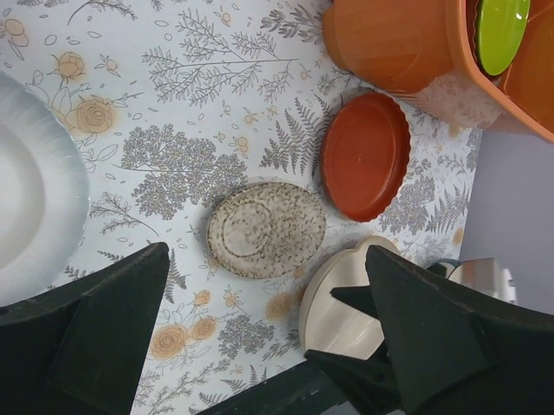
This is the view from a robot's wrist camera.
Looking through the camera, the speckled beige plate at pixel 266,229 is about 39.7 cm away.
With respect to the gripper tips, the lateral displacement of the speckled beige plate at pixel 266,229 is 0.4 cm to the left.
